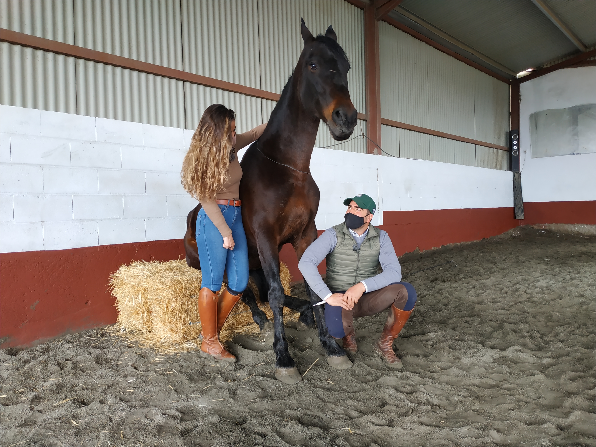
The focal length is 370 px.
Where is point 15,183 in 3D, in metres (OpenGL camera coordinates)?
(-2.02, 0.28, -2.62)

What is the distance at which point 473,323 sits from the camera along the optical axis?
2.87m

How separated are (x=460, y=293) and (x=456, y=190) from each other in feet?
14.3

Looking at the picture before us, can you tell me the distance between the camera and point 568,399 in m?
1.67

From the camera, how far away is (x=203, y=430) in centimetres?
153

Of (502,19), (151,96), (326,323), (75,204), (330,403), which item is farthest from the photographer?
(502,19)

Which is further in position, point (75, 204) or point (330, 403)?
point (75, 204)

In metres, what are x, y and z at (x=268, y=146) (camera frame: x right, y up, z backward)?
(-0.19, 0.49, -2.34)

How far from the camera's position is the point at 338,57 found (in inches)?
83.0

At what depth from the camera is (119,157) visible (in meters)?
3.16

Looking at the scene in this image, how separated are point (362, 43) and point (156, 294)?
497 centimetres

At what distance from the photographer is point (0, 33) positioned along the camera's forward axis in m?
2.59

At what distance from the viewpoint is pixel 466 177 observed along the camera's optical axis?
25.9ft

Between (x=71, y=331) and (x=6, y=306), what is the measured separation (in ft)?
1.59

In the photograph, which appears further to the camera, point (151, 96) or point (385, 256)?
point (151, 96)

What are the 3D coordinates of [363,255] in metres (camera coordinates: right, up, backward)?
(0.40, -0.20, -2.24)

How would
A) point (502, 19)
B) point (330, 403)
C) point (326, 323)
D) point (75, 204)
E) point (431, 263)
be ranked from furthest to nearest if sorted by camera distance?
point (502, 19)
point (431, 263)
point (75, 204)
point (326, 323)
point (330, 403)

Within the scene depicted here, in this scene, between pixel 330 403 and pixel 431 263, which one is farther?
pixel 431 263

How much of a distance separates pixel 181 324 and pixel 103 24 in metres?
2.61

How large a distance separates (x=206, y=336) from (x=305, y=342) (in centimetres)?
69

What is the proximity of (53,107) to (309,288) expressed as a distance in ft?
7.96

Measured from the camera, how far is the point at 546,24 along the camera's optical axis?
7.27 meters

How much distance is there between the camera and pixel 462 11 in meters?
6.53
